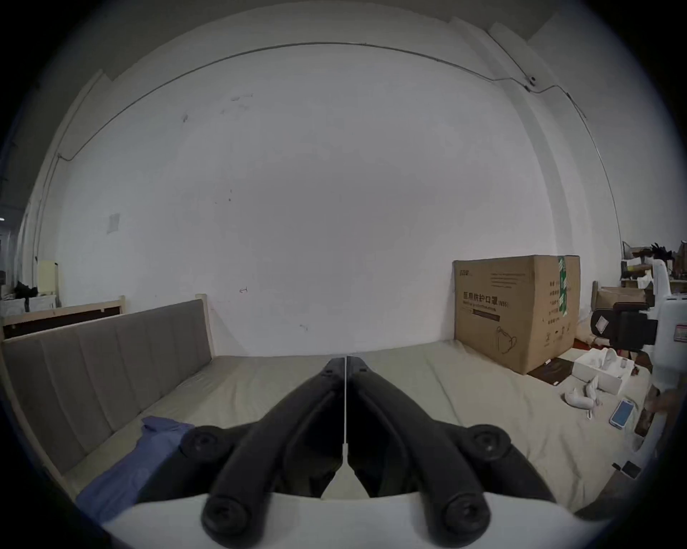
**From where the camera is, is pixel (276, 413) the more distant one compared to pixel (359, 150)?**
nope

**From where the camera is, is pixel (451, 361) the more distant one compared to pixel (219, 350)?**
nope

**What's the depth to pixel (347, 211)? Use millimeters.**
1105

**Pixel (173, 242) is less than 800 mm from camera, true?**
nope

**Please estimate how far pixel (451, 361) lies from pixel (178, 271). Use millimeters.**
1647

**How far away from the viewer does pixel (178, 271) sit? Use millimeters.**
1016

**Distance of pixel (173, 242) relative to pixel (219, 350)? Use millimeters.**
762

